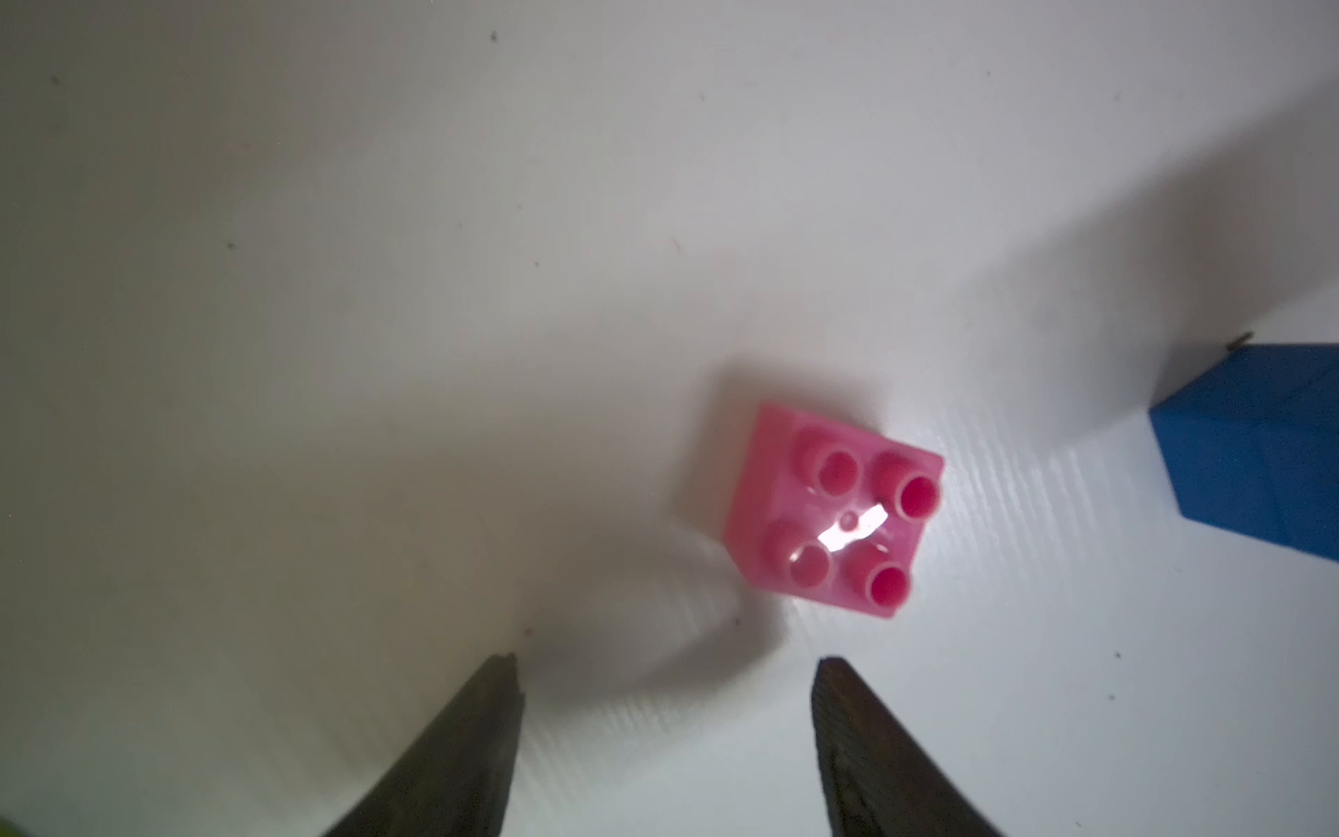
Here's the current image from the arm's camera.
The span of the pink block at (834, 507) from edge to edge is 3.5 cm.
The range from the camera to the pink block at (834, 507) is 8.6 cm.
